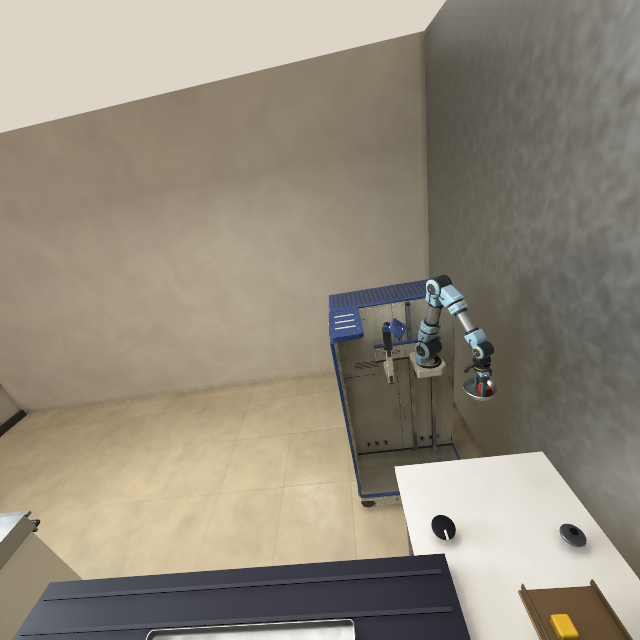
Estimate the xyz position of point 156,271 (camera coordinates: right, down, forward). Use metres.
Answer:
(-1.717, -0.509, 3.169)

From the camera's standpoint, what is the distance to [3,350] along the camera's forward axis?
3661 millimetres

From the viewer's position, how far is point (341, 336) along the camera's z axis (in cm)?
153.6

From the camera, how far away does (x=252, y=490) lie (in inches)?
97.79

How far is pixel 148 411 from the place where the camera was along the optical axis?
3679mm

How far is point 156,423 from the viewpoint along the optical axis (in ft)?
11.329

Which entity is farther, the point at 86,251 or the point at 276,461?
the point at 86,251

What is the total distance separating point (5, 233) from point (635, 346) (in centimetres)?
472.8

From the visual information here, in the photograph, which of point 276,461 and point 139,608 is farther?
point 276,461

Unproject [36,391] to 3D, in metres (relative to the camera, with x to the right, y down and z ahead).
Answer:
(-3.704, 0.934, 3.944)

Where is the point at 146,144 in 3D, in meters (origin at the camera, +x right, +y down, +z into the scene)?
(-1.520, -1.537, 2.644)

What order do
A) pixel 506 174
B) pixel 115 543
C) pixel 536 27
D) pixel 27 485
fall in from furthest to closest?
pixel 27 485
pixel 115 543
pixel 506 174
pixel 536 27

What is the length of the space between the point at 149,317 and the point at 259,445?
1.901 meters

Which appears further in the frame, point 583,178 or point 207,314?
point 207,314

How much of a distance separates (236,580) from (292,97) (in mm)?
3107

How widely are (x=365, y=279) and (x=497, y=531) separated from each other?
7.722 feet

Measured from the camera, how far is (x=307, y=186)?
2.772m

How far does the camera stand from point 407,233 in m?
2.945

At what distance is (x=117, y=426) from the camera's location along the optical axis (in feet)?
11.587

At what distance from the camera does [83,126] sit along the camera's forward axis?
2.592 metres

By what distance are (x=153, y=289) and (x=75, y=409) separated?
222.1 cm

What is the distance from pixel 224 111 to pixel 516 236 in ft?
8.011

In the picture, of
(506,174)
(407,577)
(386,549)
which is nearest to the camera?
(407,577)
